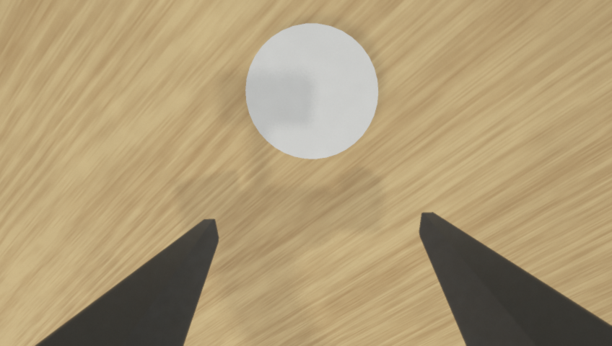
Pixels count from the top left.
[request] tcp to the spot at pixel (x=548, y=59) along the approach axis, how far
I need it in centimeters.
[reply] The remaining forward travel before the fingers are even with the spot at pixel (x=548, y=59) is 10.0 cm.
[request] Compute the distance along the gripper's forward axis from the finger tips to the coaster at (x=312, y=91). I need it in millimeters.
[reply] The remaining forward travel before the fingers are even with the coaster at (x=312, y=91) is 104 mm.
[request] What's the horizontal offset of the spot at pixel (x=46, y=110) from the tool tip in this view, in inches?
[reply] Relative to the jaws, the side-to-side position of the spot at pixel (x=46, y=110) is 8.2 in to the left.
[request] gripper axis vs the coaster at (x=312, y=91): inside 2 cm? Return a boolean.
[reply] False
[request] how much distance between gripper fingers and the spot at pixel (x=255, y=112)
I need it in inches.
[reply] The gap between the jaw tips and the spot at pixel (x=255, y=112) is about 4.6 in.
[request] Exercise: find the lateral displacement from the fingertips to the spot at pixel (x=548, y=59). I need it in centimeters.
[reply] To line the gripper up with the spot at pixel (x=548, y=59), it needs to move 15.1 cm to the right.
